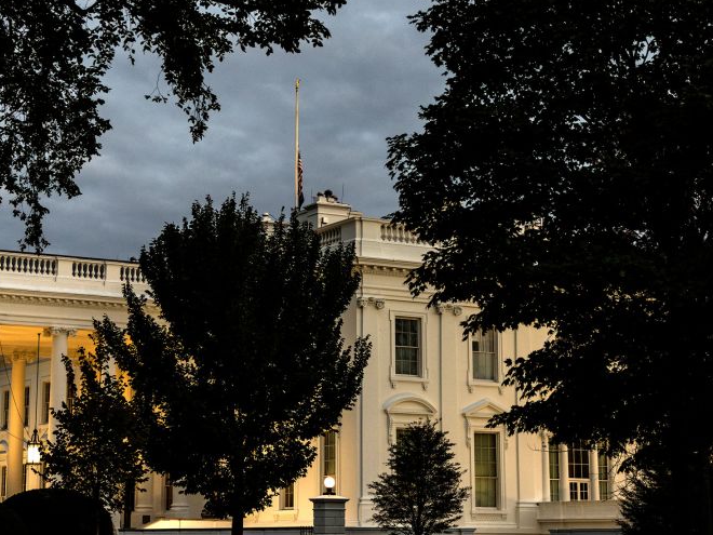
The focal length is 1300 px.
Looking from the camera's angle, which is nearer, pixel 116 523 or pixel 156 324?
pixel 156 324

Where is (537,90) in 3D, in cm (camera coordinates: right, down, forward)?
(236, -231, 1696)

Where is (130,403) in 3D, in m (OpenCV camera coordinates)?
(-5.50, 3.31, 31.38)

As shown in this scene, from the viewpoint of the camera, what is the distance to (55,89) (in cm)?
1805

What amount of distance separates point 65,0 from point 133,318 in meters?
13.7

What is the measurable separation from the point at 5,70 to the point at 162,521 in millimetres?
32517

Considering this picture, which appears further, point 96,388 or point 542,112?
point 96,388

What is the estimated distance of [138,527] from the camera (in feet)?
164

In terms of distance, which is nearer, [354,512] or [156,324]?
[156,324]

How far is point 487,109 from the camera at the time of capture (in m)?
16.5

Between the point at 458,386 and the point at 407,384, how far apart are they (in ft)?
6.77

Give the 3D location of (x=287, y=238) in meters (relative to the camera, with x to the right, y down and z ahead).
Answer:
(-1.63, -0.69, 30.78)

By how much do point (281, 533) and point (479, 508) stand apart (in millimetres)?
11536

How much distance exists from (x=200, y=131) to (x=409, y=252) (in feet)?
97.8

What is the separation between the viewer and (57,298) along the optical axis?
5132 centimetres

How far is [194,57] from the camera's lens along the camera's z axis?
669 inches

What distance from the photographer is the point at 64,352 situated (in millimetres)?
51378

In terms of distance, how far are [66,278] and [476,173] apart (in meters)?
37.7

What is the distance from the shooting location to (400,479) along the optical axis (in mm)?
37787

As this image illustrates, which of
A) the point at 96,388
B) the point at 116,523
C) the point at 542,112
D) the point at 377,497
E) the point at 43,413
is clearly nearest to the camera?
the point at 542,112

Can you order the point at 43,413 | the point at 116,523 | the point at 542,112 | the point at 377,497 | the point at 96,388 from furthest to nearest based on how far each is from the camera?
the point at 43,413 > the point at 116,523 > the point at 377,497 > the point at 96,388 > the point at 542,112

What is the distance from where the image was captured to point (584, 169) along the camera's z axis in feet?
53.2

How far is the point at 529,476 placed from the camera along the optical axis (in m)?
48.4
